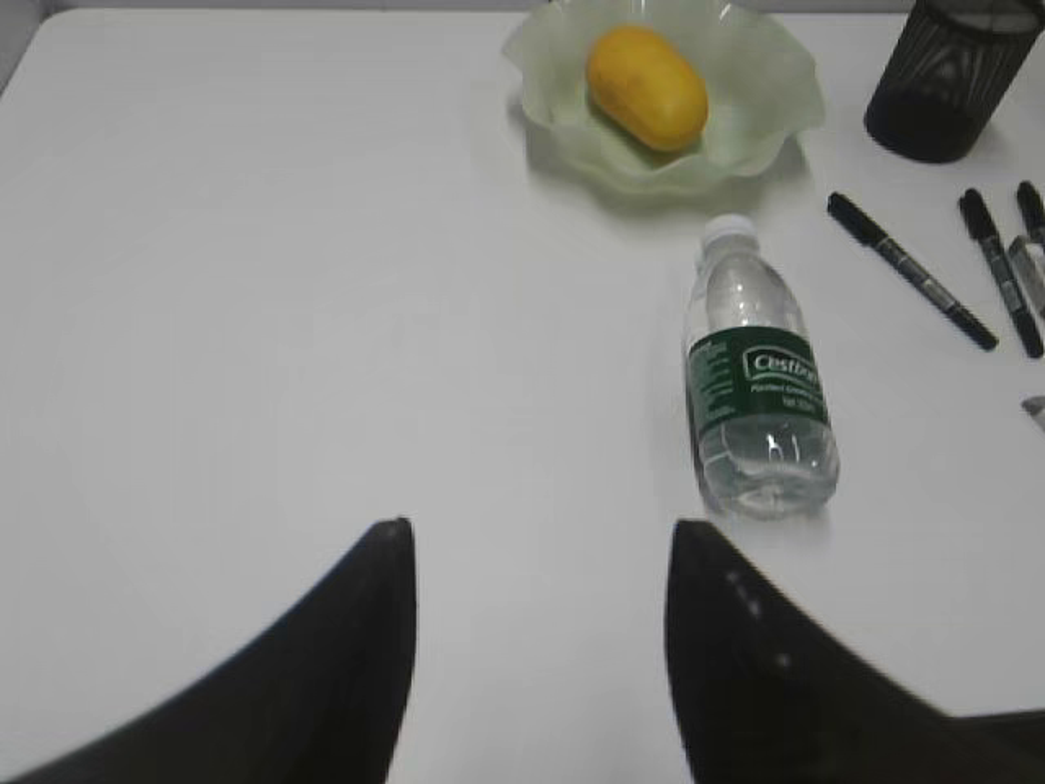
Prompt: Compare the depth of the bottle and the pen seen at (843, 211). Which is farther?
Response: the pen

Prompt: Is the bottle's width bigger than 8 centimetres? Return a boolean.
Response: false

